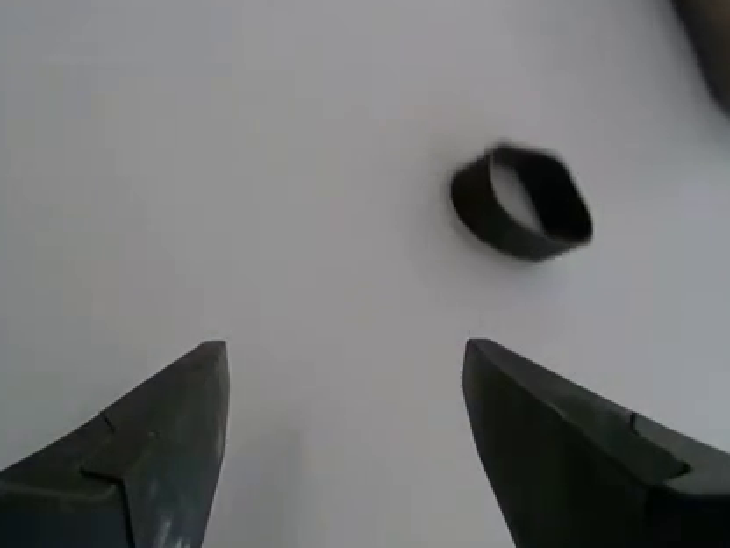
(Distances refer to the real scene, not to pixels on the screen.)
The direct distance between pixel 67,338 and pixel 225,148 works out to 69 millimeters.
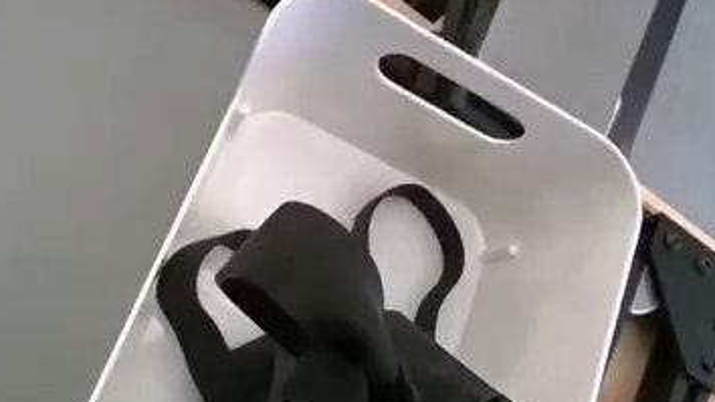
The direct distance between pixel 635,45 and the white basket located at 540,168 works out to 1476 millimeters.
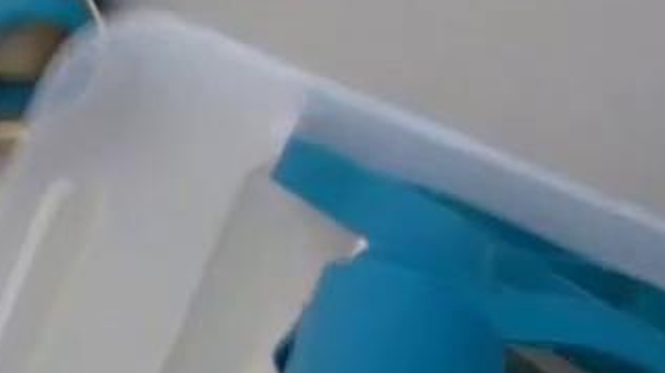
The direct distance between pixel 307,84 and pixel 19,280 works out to 125 millimeters.
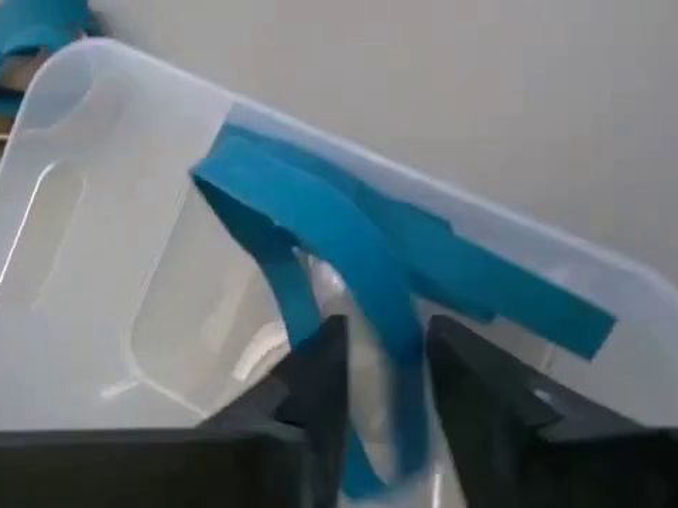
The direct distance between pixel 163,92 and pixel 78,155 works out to 54 millimeters.
